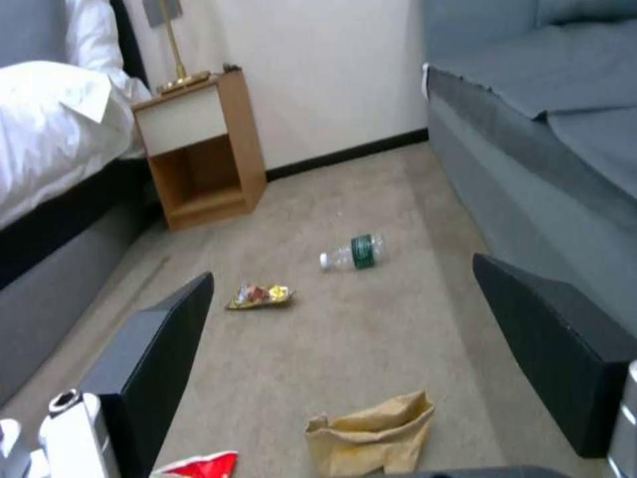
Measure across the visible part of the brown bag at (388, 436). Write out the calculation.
Real span ≈ 17.2 cm
Endpoints: (312, 457), (430, 426)
Span in the image = √((430 - 312)² + (457 - 426)²) = 122 px
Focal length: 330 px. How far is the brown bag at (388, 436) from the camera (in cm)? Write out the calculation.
Distance from the camera = focal length · real span / span in the image = 330 · 17.2 / 122 = 46.5 cm
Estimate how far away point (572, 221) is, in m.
0.375
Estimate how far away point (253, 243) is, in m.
1.183
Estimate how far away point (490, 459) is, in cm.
44.5
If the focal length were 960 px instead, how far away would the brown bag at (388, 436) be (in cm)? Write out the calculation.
Distance from the camera = focal length · real span / span in the image = 960 · 17.2 / 122 = 135.3 cm
